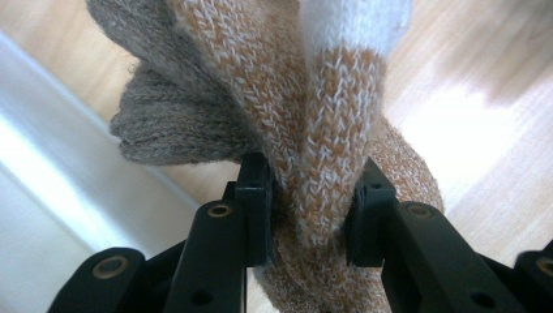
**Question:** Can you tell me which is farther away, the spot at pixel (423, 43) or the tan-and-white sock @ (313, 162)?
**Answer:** The spot at pixel (423, 43) is deeper.

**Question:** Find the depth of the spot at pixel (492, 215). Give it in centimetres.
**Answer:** Close to 24.8cm.

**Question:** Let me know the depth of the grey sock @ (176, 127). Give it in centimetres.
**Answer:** The camera is 11.1cm from the grey sock @ (176, 127).

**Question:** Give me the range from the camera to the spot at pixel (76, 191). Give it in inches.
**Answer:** The depth is 11.2in.

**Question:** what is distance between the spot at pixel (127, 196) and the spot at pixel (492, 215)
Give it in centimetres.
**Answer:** About 34.0cm.

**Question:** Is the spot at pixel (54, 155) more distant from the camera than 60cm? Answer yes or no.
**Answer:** no

